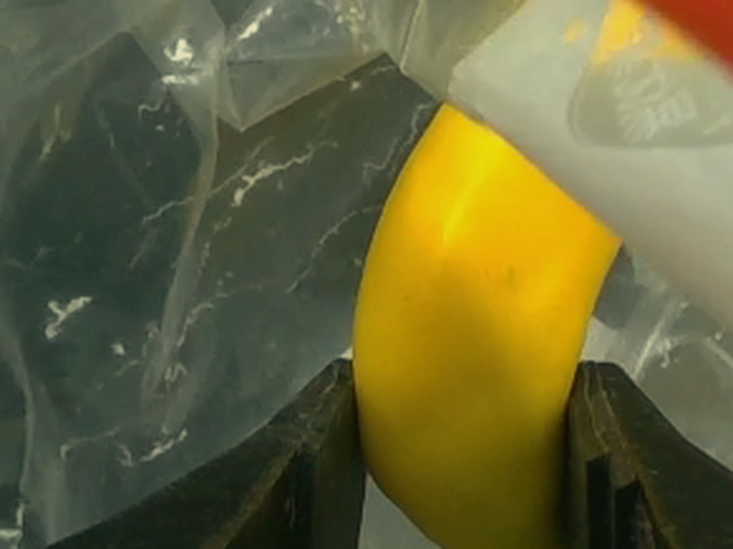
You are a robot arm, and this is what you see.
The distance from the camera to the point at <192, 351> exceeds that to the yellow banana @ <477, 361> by 16.6cm.
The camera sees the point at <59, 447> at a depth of 29.5cm.
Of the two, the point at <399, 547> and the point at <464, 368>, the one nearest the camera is the point at <464, 368>.
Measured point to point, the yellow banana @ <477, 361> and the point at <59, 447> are 20.0cm apart.
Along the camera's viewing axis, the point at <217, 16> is 30.6cm out.
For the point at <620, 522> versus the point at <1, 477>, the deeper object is the point at <1, 477>.
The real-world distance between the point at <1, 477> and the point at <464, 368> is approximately 21.0cm.
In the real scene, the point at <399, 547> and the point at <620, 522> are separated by 18.9cm, point to point.
